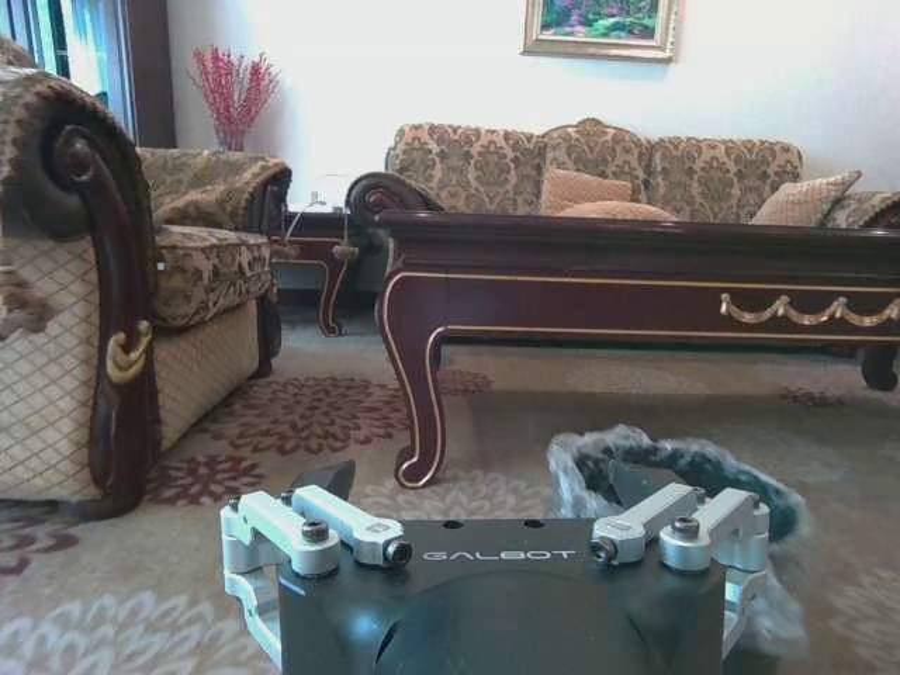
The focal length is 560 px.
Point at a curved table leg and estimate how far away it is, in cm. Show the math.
Position in the image: (411, 326)
Opposite edges: (410, 277), (414, 487)
Apparent size = √((414 − 410)² + (487 − 277)²) = 210 px
Real size ≈ 40.1 cm
Distance from the camera = focal length × real size ÷ apparent size = 560 × 40.1 ÷ 210 = 106.9 cm
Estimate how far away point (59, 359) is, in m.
0.817
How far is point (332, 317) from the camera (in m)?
2.339
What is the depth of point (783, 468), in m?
1.204
